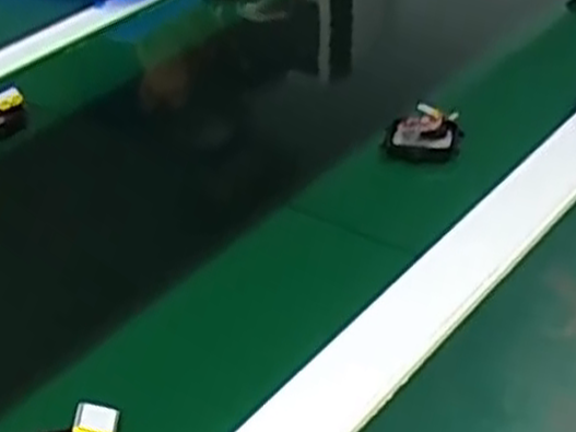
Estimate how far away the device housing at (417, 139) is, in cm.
54.7
